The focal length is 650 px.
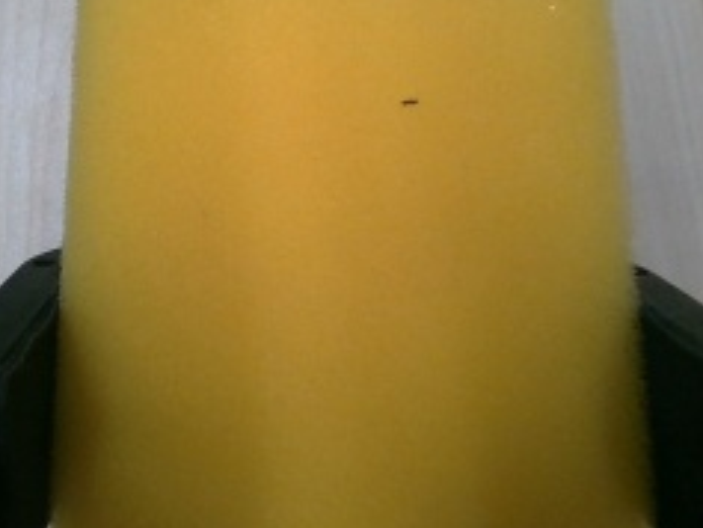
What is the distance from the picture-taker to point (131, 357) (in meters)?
0.06

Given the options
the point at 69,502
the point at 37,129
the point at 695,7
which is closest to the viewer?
the point at 69,502

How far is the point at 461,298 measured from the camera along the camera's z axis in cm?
6.8

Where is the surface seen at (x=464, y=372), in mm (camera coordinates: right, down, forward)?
(11, 11, 67)

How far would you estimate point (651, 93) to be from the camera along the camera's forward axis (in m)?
0.16

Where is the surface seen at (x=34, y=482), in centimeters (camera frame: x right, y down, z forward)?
(-3.2, 2.2, 6.3)

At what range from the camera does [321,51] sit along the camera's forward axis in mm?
69

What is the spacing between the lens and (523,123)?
7.1 centimetres

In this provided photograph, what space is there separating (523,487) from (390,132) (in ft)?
0.12

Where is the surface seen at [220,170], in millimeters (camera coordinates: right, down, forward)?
(-14, -10, 66)

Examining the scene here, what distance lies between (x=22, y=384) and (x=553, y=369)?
53 mm

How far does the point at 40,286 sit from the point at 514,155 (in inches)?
2.15

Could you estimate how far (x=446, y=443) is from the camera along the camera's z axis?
0.218 ft

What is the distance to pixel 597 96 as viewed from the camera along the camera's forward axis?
73 millimetres

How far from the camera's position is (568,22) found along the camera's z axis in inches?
2.86

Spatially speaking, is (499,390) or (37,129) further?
(37,129)

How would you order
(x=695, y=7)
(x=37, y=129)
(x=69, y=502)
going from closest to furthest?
1. (x=69, y=502)
2. (x=37, y=129)
3. (x=695, y=7)

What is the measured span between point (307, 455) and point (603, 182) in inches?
1.66

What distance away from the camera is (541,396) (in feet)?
0.23

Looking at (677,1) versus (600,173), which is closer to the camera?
(600,173)

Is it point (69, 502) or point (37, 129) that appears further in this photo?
point (37, 129)

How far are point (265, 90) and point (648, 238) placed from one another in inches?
4.72
